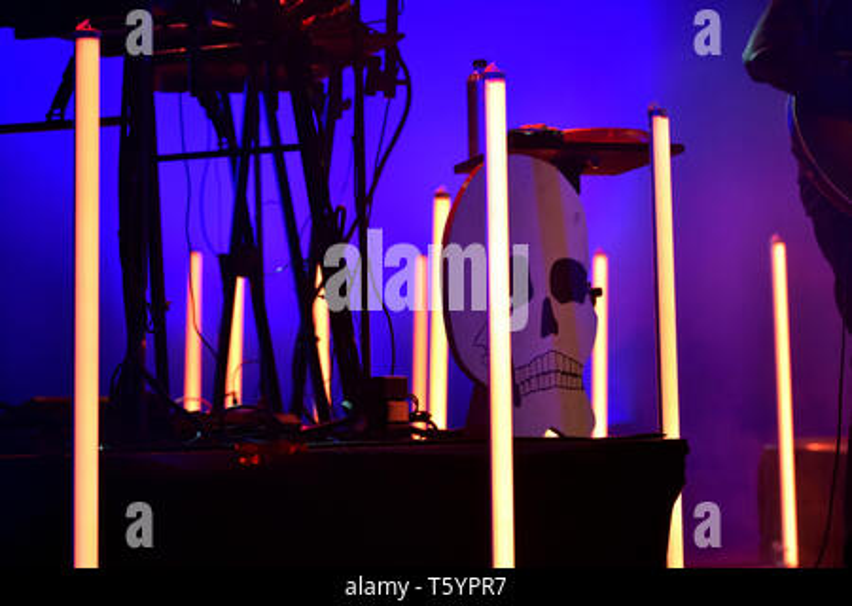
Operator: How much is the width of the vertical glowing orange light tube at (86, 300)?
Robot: 0.05 meters
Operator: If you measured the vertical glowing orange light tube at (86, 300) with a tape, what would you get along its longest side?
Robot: 1.13 meters
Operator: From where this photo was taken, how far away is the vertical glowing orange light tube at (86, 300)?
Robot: 2.99 meters
